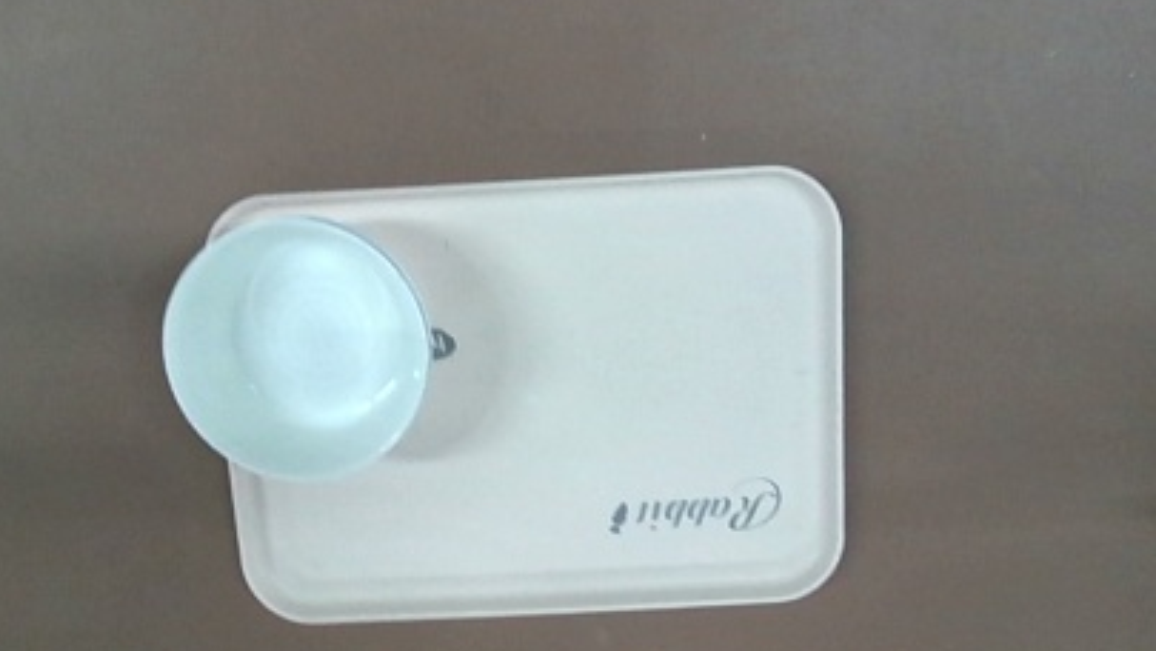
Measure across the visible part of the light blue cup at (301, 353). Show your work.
Physical span ≈ 12.1 cm
Edges: (201, 252), (392, 444)
Span in pixels = √((392 − 201)² + (444 − 252)²) = 271 px
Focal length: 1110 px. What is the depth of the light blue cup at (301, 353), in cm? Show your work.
Depth = focal length × physical span ÷ span in pixels = 1110 × 12.1 ÷ 271 = 49.6 cm
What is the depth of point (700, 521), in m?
0.564
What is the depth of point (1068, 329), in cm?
54.0
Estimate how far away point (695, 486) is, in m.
0.561
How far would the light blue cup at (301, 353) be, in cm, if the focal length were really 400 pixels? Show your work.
Depth = focal length × physical span ÷ span in pixels = 400 × 12.1 ÷ 271 = 17.9 cm
